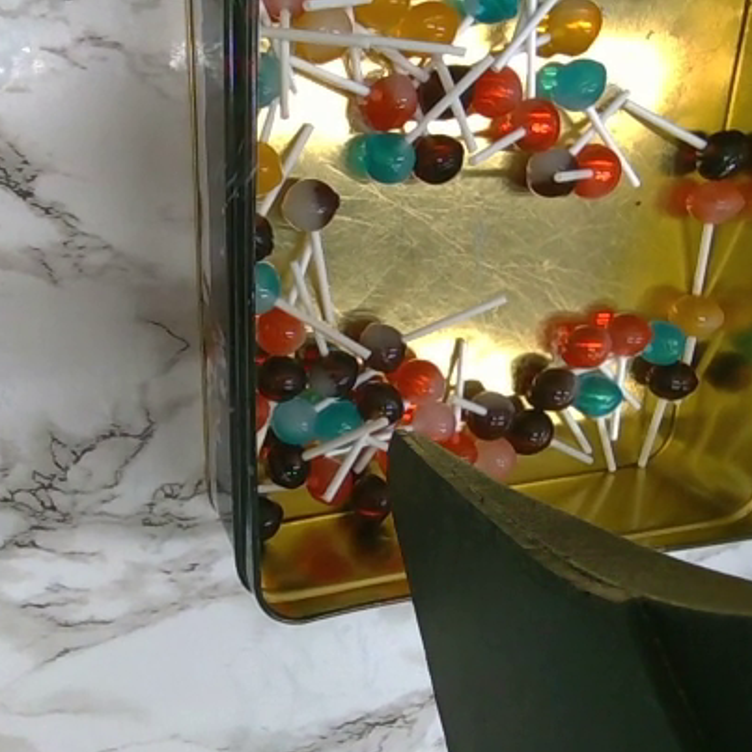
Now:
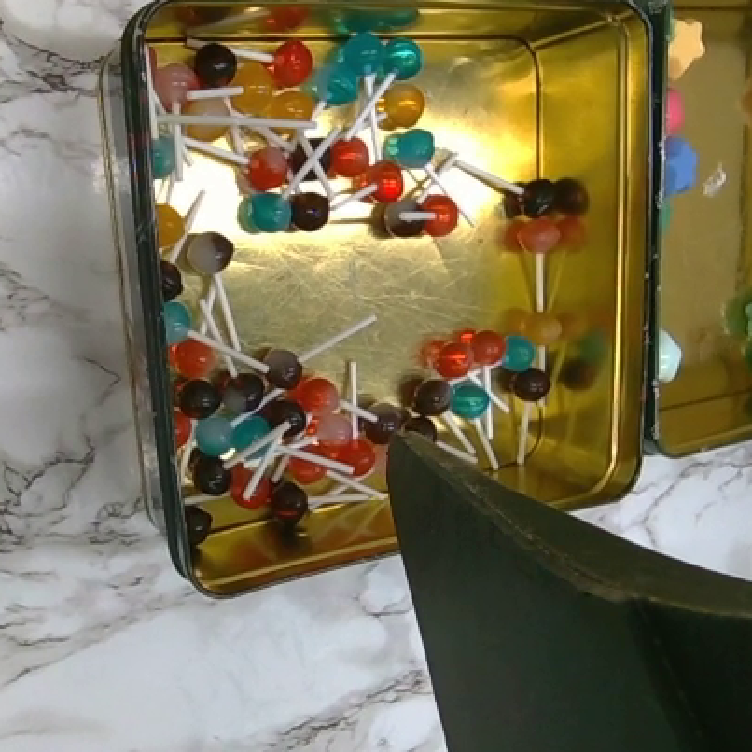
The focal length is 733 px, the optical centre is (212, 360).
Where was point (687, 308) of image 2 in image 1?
out of view
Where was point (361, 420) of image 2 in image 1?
[465, 412]
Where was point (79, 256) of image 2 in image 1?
[150, 199]
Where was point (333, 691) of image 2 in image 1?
[393, 689]
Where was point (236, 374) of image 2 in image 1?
[326, 352]
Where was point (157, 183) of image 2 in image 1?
[257, 119]
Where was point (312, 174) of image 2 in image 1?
[448, 113]
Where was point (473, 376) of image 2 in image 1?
[604, 366]
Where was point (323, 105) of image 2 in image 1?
[470, 21]
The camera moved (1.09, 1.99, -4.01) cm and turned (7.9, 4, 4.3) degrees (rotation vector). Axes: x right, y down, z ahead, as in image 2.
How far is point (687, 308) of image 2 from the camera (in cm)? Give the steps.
Match in image 1: out of view, so can't triangulate
Depth ≈ 32.2 cm
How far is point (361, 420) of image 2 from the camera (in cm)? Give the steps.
Match in image 1: (465, 412)
Lens distortion: small
With the camera's turn undone = (465, 412) rotated by (-7.9, -4, -4.3) degrees = (420, 496)
Parallax in y = 496 − 420 = 76 px
Pixels from centre = 496 − 360 = 136 px
Depth = (focal length × move down − pixels from centre × move ahead) / parallax = (733 × 1.99 − 136 × (-4.01)) / 76 = (1458.67 − (-545.36)) / 76 = 2004.03 / 76 = 26.4 cm
